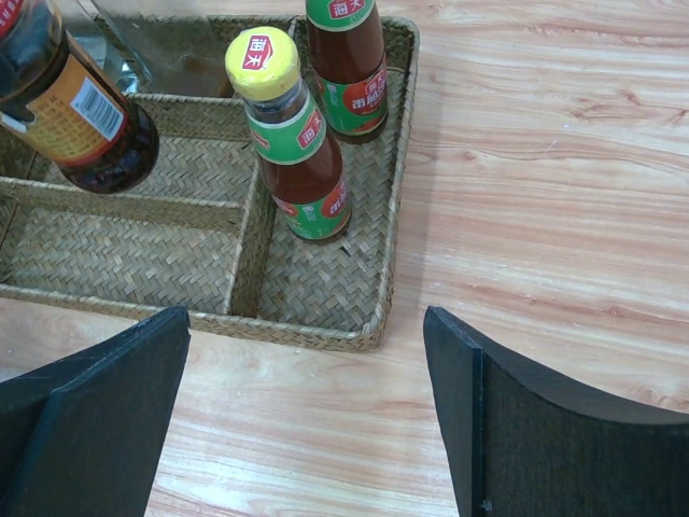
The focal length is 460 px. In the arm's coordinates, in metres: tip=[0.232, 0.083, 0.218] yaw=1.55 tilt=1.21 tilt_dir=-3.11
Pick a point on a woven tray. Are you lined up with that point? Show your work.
Woven tray: pixel (185, 242)
Spot straight below the gripper: (353, 375)
Gap right in the image ≈ -0.140 m
Gap up in the image ≈ 0.110 m
Image right, in the arm's axes = (cos(yaw), sin(yaw)) = (cos(1.55), sin(1.55)) = (0.021, 1.000)
Image up, in the arm's axes = (-sin(yaw), cos(yaw)) = (-1.000, 0.021)
Move = gap right · image right + gap up · image up = -0.140 · (0.021, 1.000) + 0.110 · (-1.000, 0.021) = (-0.113, -0.138) m
Target = tip + move = (0.232, 0.083) + (-0.113, -0.138) = (0.119, -0.055) m
Length of the move = √((-0.113)² + (-0.138)²) = 0.178 m
Lined up (within 0.02 m)? 0.178 ≥ 0.02, so no
